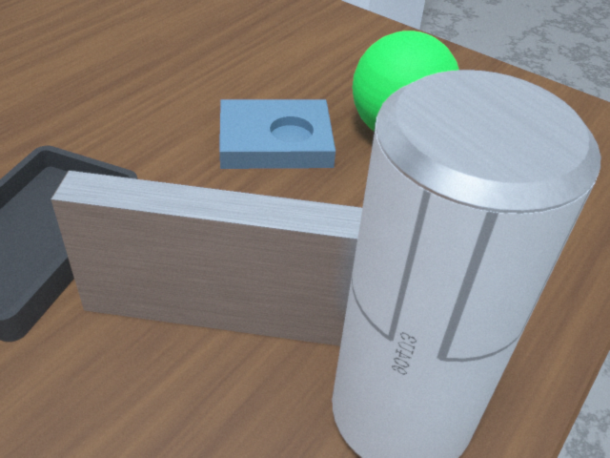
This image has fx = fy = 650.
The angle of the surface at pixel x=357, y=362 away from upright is 0 deg.
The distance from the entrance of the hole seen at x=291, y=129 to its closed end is 0.006m.
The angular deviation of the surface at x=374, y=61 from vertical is 40 deg.
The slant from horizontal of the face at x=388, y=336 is 90 deg.
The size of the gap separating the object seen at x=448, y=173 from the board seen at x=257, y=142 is 0.120m.
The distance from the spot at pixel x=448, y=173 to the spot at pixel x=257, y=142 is 0.213m.
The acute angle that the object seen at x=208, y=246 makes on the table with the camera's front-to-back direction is 86 deg.
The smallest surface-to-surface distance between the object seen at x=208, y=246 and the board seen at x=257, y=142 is 0.087m.
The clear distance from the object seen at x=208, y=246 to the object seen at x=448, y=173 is 0.004m.
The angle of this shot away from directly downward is 45 deg.
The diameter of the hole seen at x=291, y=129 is 0.024m.
